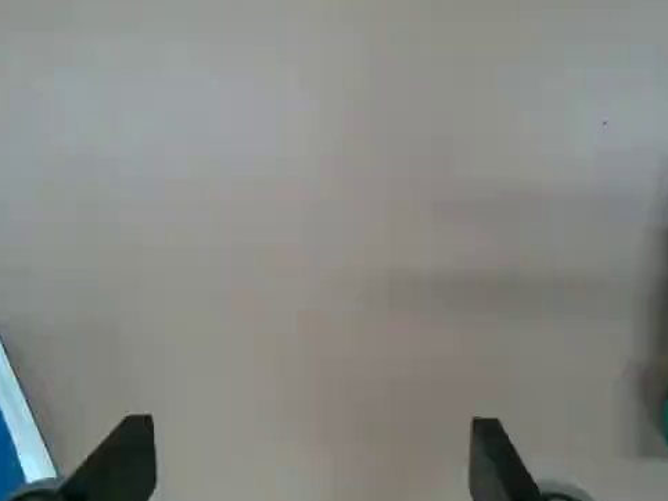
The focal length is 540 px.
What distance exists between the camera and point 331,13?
0.55 m

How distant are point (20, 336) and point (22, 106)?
0.26m

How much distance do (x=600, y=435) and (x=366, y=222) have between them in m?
0.37

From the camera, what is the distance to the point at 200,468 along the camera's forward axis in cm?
64.3

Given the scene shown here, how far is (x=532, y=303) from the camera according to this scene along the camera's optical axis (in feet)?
1.93

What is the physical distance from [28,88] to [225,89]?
20.8cm

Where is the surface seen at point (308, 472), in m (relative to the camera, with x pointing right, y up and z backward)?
(-0.031, -0.265, -0.639)

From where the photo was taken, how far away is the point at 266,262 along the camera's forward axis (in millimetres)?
594

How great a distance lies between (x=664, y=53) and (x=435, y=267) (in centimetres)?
32.0

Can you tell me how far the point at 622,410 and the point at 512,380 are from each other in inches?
5.29

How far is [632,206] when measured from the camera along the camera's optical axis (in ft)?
1.86

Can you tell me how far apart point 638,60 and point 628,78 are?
20 millimetres

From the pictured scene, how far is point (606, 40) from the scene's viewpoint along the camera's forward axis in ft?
1.77

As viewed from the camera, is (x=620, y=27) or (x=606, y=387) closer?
(x=620, y=27)

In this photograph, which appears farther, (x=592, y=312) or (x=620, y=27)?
(x=592, y=312)

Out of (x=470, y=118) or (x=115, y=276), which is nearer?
(x=470, y=118)

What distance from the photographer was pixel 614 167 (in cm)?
56.0

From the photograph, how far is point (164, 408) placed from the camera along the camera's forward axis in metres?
0.63

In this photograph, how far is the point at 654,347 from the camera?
1.941 ft

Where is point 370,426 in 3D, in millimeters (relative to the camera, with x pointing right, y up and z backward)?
(43, -205, -625)

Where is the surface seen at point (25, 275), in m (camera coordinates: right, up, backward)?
(-0.345, -0.028, -0.605)
